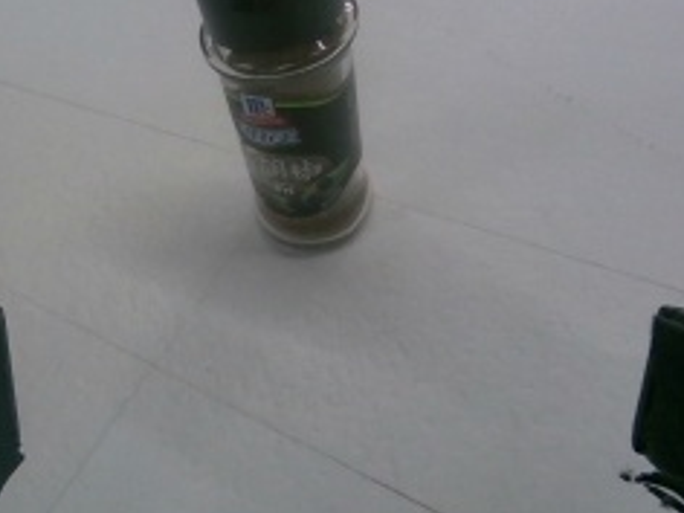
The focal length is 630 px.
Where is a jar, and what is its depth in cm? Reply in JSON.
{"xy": [291, 117], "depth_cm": 16.9}
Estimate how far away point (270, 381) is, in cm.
19.7
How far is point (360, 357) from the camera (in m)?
0.20
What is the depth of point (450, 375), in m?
0.19
